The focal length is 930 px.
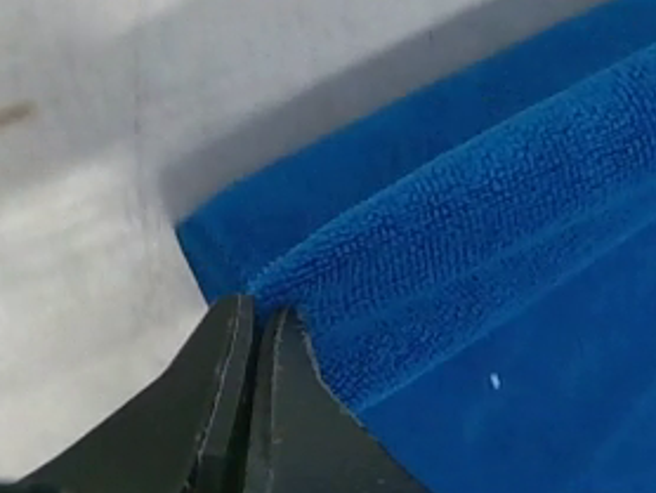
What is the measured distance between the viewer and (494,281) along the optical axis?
0.551 feet

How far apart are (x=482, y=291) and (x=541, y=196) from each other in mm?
20

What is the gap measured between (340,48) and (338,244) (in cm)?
7.5

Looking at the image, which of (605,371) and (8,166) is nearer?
(8,166)

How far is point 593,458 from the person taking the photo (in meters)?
0.283

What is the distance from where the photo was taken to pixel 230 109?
0.679ft

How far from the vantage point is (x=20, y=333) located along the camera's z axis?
0.208 m

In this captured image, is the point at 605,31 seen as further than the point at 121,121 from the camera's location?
Yes

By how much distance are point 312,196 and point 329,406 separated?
11.8cm

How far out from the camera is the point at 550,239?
0.552 ft

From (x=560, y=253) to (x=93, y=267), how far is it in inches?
4.05

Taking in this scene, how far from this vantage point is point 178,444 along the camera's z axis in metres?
0.088

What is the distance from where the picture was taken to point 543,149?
0.165m

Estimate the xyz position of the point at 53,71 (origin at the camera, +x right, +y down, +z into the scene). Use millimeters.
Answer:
(-57, -36, 189)

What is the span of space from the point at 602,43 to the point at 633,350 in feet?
0.309

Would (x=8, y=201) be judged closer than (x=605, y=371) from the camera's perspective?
Yes

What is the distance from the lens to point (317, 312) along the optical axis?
153 millimetres

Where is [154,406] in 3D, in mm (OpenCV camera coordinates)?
(-18, 17, 98)

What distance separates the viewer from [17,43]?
184 mm

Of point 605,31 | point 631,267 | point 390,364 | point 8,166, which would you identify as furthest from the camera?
point 631,267

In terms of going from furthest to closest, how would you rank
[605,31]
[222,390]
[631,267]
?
[631,267], [605,31], [222,390]

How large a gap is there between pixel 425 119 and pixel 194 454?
14.8 cm

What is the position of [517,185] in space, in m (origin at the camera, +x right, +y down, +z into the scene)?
(0.033, -0.011, 0.162)
